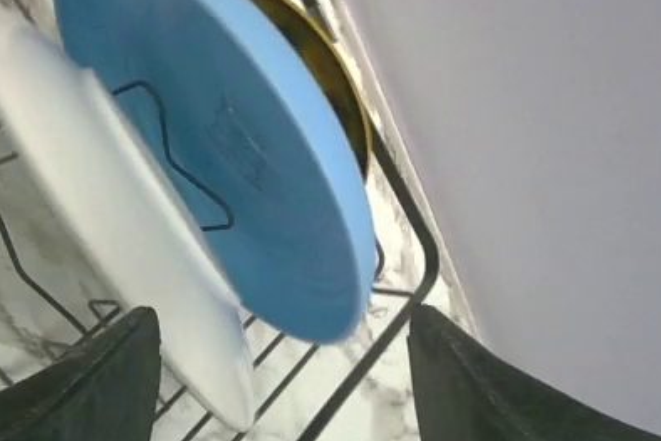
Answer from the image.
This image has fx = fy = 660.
Operator: If the camera panned left, would the white plate seen at (93,163)'s distance from the centre of the view grow? Return JSON.
Robot: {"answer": "no"}
Operator: To fix the centring error on the blue plate seen at (148,14), should the camera be rotated left or right? Return JSON.
Robot: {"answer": "left"}
Operator: Taking max over x of the image's centre point and the blue plate seen at (148,14), which would be picked, the object or the centre? Return JSON.
Robot: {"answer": "the centre"}
